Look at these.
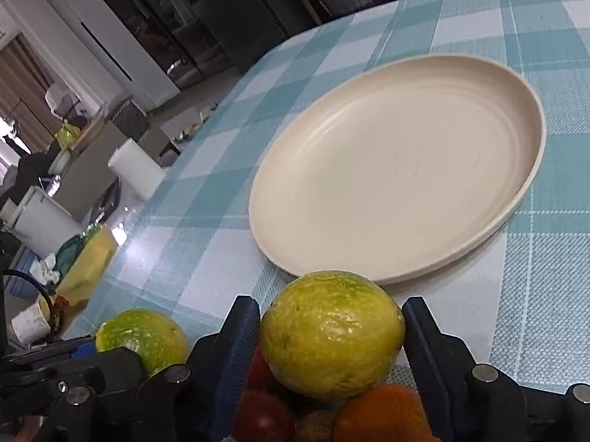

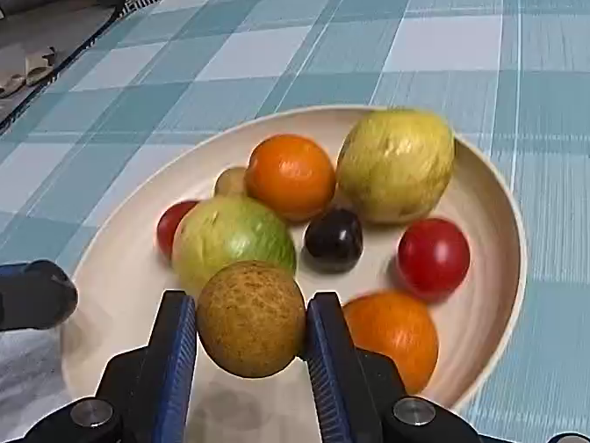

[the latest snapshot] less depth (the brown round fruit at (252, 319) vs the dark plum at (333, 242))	The brown round fruit
